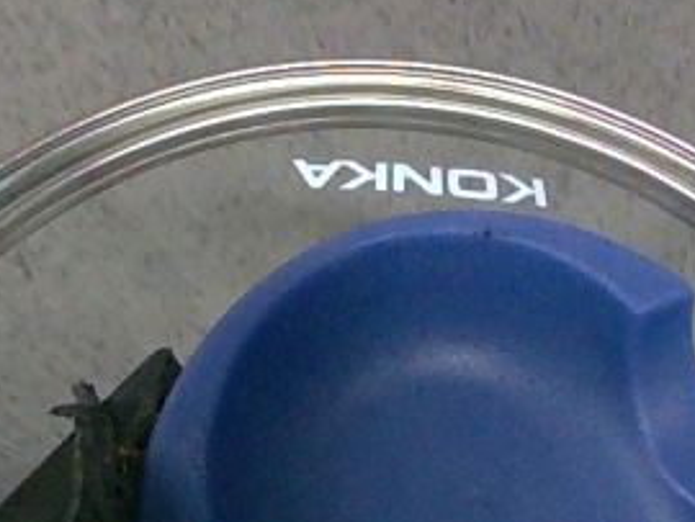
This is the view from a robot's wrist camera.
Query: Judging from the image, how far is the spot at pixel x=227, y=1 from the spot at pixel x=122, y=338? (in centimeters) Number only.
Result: 11.1
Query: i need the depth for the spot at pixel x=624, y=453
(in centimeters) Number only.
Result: 9.4
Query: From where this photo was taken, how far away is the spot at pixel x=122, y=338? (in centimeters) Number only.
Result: 23.9
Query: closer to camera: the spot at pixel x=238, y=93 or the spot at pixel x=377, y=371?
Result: spot at pixel x=377, y=371
